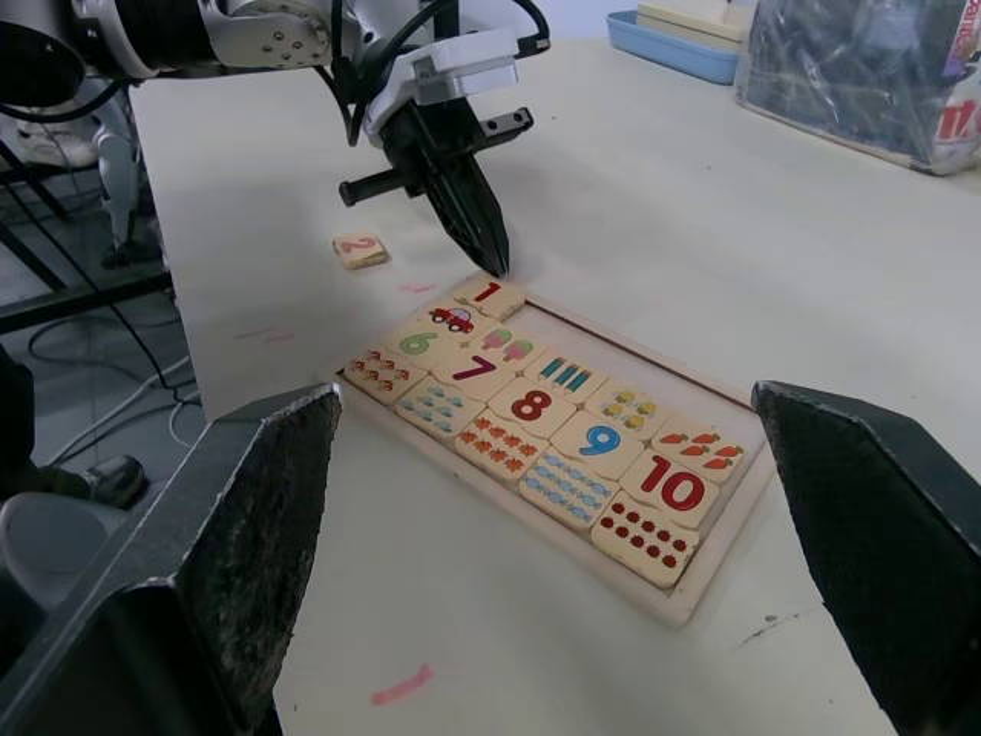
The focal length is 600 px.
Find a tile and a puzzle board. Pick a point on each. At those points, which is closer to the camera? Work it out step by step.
Tile: pixel (632, 532), depth ~ 22.9 cm
Puzzle board: pixel (598, 420), depth ~ 27.3 cm
Compare the depths: 22.9 < 27.3
Closer: tile
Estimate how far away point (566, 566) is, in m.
0.220
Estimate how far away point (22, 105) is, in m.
0.332
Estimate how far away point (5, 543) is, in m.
0.332
